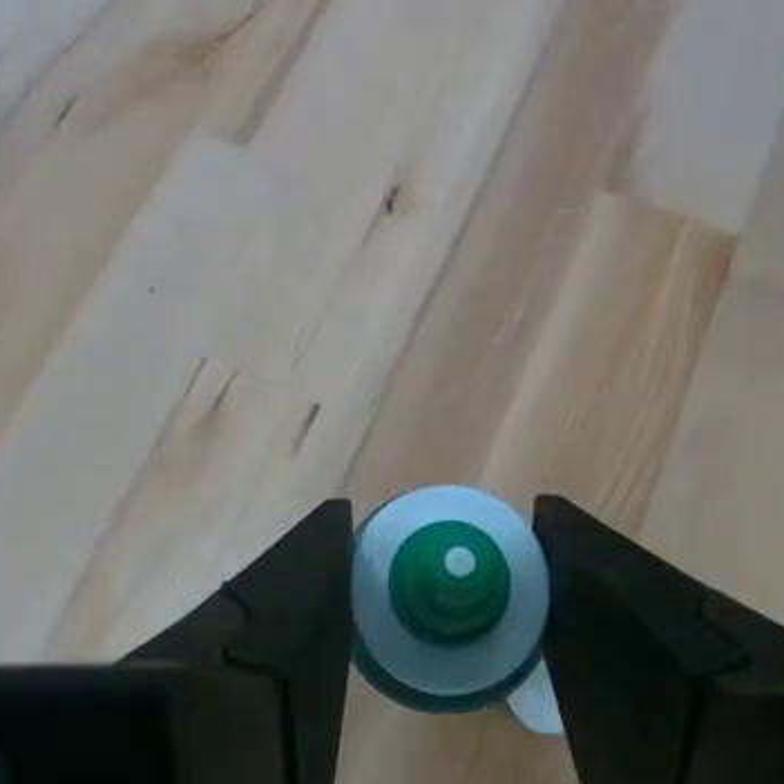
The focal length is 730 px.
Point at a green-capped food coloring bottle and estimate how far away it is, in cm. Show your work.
Position in the image: (447, 597)
Edges: (442, 485), (458, 708)
Size in pixels = √((458 − 442)² + (708 − 485)²) = 224 px
Actual size ≈ 3.0 cm
Distance = focal length × actual size / size in pixels = 730 × 3.0 / 224 = 9.8 cm
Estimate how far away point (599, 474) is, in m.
0.195
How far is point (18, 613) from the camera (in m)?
0.190
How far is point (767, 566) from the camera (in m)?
0.184
